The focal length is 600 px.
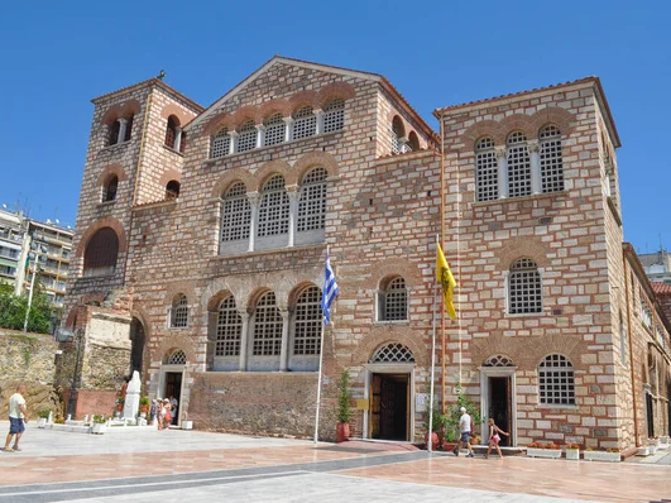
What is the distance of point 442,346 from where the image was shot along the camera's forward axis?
17869 mm

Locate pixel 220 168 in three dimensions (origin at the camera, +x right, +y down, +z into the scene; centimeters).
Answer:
(-471, -340, 2482)

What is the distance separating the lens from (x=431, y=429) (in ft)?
56.4

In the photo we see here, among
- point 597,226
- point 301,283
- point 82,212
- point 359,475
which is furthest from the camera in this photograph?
point 82,212

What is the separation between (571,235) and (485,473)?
26.0 feet

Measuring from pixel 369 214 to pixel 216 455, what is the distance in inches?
383

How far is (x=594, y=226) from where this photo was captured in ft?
55.1

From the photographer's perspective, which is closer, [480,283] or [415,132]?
[480,283]

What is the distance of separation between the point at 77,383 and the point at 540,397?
1688cm

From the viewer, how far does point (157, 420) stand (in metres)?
22.2

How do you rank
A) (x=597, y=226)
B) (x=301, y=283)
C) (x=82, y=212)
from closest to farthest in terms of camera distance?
(x=597, y=226) < (x=301, y=283) < (x=82, y=212)

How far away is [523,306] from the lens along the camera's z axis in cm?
1741

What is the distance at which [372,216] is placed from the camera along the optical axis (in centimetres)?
2043

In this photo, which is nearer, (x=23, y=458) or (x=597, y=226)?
(x=23, y=458)

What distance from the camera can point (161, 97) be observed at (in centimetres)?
2922

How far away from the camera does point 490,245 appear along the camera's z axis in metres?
18.1

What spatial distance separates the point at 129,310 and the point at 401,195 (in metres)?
12.9

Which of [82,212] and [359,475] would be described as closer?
[359,475]

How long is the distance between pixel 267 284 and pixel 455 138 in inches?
334

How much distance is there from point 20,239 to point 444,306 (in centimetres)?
6985

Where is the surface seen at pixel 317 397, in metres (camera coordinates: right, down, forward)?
(-0.56, 4.62, 19.07)

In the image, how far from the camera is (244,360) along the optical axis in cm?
2223

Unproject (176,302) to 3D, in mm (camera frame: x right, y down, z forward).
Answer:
(-6469, 2081, 24648)
